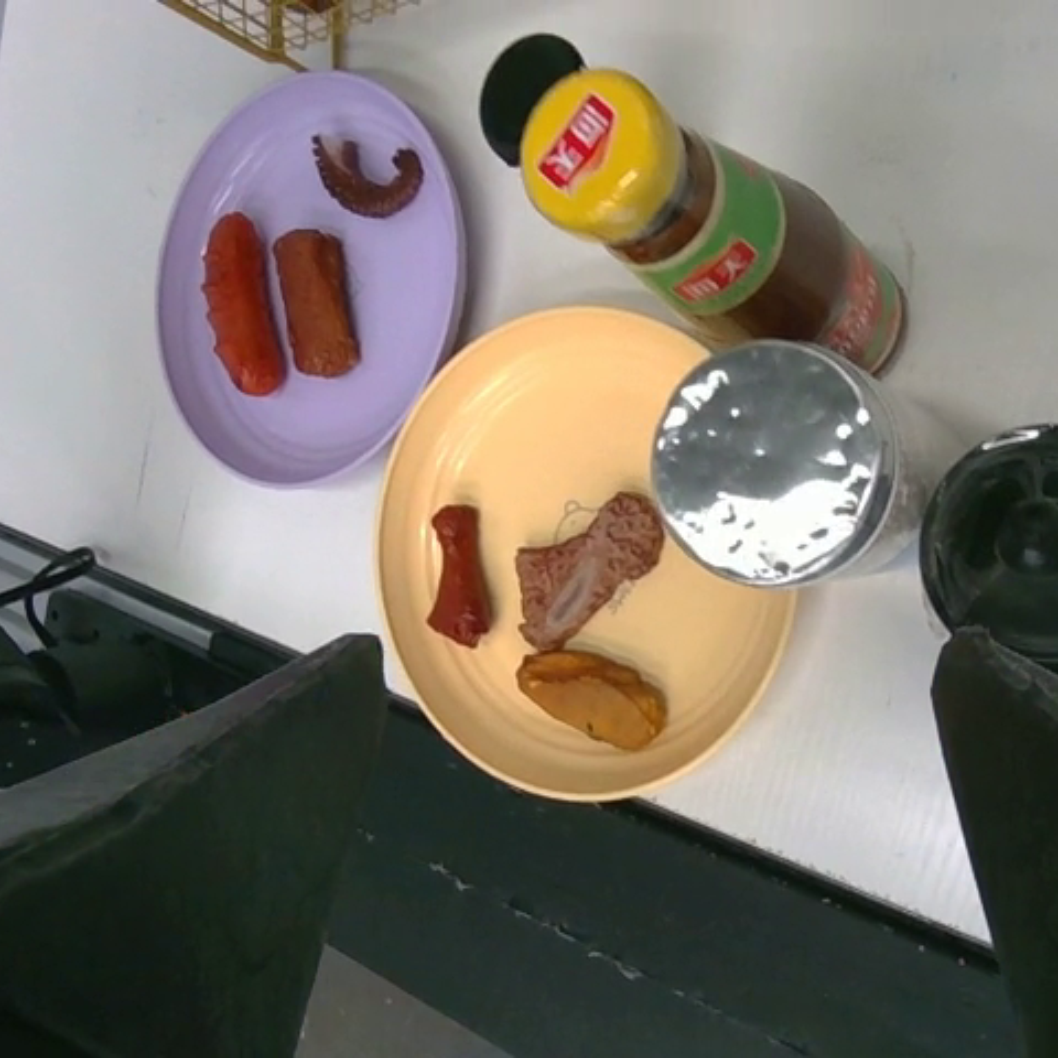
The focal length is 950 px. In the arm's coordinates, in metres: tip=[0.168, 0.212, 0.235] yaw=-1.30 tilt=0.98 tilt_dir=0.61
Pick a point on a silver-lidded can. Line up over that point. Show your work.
Silver-lidded can: at (772, 463)
Going straight down, the gripper lands at: (938, 597)
Gap right in the image ~ -0.008 m
Gap up in the image ~ 0.036 m
Image right, in the arm's axes = (cos(yaw), sin(yaw)) = (cos(-1.30), sin(-1.30)) = (0.267, -0.964)
Image up, in the arm's axes = (-sin(yaw), cos(yaw)) = (0.964, 0.267)
Move = gap right * image right + gap up * image up = -0.008 * (0.267, -0.964) + 0.036 * (0.964, 0.267) = (0.033, 0.017) m
New position = tip + move = (0.168, 0.212) + (0.033, 0.017) = (0.201, 0.229) m
Length of the move = sqrt(0.033**2 + 0.017**2) = 0.037 m
Already lined up (within 0.02 m)? 0.037 >= 0.02, so no
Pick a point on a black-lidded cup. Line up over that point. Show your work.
Black-lidded cup: at (1054, 549)
Going straight down, the gripper lands at: (938, 597)
Gap right in the image ~ 0.049 m
Gap up in the image ~ 0.016 m
Image right, in the arm's axes = (cos(yaw), sin(yaw)) = (cos(-1.30), sin(-1.30)) = (0.267, -0.964)
Image up, in the arm's axes = (-sin(yaw), cos(yaw)) = (0.964, 0.267)
Move = gap right * image right + gap up * image up = 0.049 * (0.267, -0.964) + 0.016 * (0.964, 0.267) = (0.029, -0.043) m
New position = tip + move = (0.168, 0.212) + (0.029, -0.043) = (0.197, 0.169) m
Length of the move = sqrt(0.029**2 + (-0.043)**2) = 0.052 m
Already lined up (within 0.02 m)? 0.052 >= 0.02, so no
